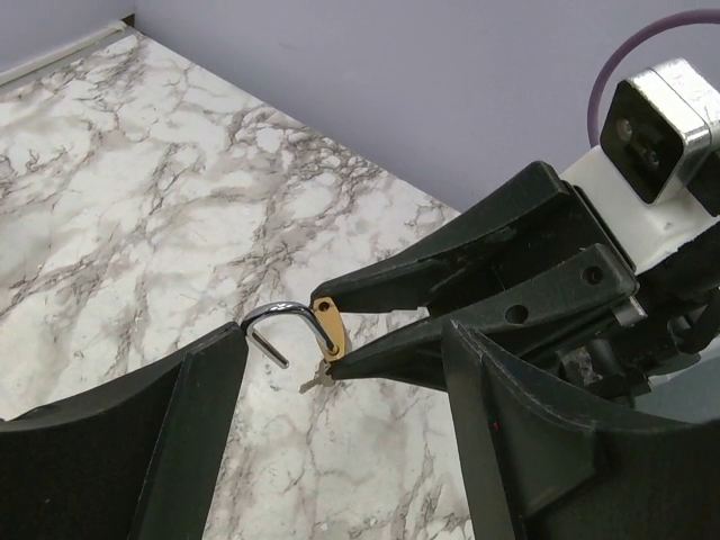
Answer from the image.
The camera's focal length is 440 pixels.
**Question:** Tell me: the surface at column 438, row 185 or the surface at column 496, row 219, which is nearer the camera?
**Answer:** The surface at column 496, row 219

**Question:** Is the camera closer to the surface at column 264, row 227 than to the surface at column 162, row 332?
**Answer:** No

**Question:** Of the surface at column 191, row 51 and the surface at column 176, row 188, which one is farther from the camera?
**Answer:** The surface at column 191, row 51

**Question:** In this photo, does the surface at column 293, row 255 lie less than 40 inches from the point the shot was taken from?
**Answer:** Yes

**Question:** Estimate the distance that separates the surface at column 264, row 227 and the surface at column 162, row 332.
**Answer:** ~7.1 inches

